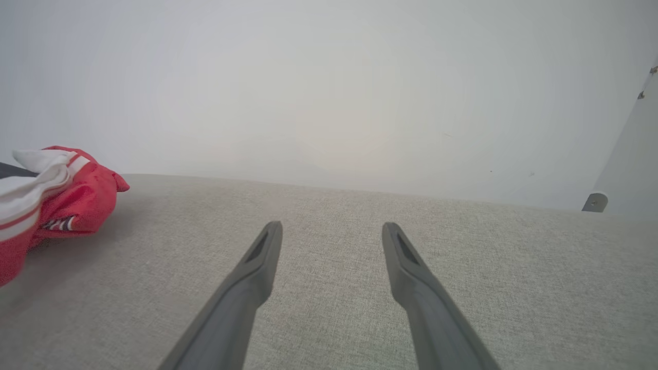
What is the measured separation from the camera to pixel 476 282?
187mm

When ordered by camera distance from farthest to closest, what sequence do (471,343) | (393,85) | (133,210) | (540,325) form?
(393,85), (133,210), (540,325), (471,343)

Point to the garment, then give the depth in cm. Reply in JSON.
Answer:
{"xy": [67, 200], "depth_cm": 22.5}

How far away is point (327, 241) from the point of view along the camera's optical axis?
9.48 inches

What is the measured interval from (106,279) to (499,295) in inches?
12.76

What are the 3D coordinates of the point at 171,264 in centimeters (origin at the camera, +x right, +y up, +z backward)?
(-14.4, -7.5, -23.2)

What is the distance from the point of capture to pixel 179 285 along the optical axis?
0.682 feet

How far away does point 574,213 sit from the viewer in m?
0.262

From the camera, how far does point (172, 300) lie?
0.194 meters

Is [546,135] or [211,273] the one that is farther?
[546,135]

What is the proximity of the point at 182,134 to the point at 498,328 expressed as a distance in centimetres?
66.0

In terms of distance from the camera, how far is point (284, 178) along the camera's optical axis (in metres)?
0.571

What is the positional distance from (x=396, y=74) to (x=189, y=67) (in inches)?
15.95

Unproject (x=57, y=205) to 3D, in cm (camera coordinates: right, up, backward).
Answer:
(-24.6, -1.9, -22.0)

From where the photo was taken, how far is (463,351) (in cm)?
6.0

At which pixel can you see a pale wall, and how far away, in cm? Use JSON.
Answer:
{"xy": [329, 92], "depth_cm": 45.5}

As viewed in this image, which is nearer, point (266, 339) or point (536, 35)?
point (266, 339)

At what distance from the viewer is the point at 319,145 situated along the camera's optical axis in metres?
0.510

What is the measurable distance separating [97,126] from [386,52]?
29.70 inches
